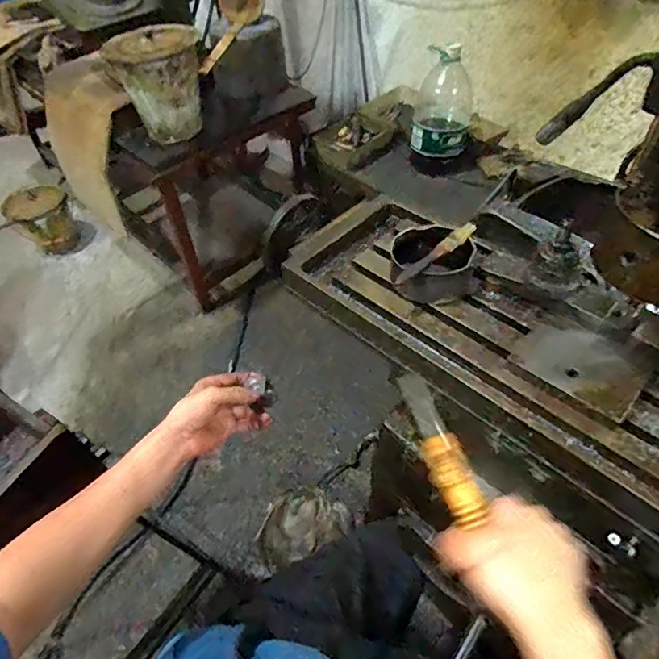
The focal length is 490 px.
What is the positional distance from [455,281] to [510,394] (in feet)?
0.589

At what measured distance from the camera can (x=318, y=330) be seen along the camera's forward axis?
67.76 inches

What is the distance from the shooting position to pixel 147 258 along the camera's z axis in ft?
6.606

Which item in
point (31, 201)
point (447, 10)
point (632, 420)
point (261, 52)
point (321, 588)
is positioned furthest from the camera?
point (31, 201)

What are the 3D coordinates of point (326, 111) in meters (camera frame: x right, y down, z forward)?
(-0.017, -1.024, 2.267)

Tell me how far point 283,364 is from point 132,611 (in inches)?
32.86

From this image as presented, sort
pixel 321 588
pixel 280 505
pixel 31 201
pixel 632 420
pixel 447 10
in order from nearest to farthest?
pixel 632 420
pixel 321 588
pixel 280 505
pixel 447 10
pixel 31 201

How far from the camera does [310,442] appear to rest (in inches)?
59.66

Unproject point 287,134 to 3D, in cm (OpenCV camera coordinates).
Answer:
(-14.8, -68.1, 167.8)

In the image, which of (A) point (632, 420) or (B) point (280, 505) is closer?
(A) point (632, 420)

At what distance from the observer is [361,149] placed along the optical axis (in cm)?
175.7

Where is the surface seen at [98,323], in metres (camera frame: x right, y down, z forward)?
(-0.925, -0.026, 1.901)

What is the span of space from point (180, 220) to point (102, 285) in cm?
47.0

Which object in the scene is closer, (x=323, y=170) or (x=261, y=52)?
(x=261, y=52)

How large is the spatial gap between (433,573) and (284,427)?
0.922 m

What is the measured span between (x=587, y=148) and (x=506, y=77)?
14.65 inches

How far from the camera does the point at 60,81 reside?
1.678m

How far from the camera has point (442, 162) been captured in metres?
1.605

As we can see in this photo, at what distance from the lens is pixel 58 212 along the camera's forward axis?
1994 millimetres

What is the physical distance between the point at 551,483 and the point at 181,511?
1.080 m

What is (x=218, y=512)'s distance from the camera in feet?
4.468

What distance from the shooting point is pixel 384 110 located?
1.887 m
